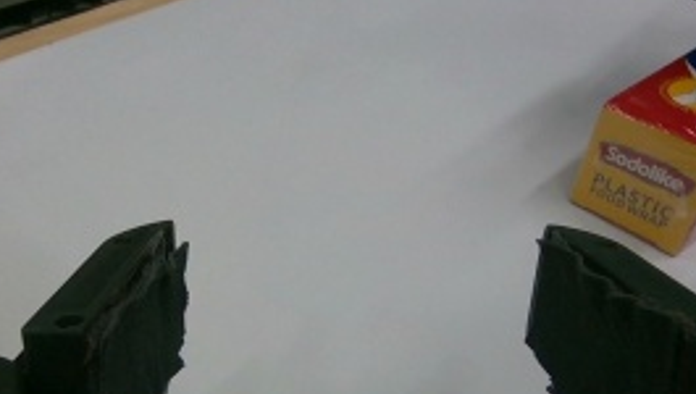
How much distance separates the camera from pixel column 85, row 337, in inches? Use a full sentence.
Pixel column 85, row 337 lies at roughly 2.5 in from the camera.
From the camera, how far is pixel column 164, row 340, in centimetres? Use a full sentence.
Seen from the camera, pixel column 164, row 340 lies at a depth of 8.9 cm.
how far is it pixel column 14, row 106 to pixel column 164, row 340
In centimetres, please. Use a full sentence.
Taking depth into account, pixel column 14, row 106 and pixel column 164, row 340 are 34.1 cm apart.
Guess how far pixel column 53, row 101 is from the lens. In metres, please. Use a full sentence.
In camera coordinates, pixel column 53, row 101 has a depth of 0.367 m.
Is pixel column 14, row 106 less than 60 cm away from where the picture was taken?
yes
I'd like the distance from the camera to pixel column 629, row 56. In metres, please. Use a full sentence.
The distance between the lens and pixel column 629, row 56 is 0.413 m.
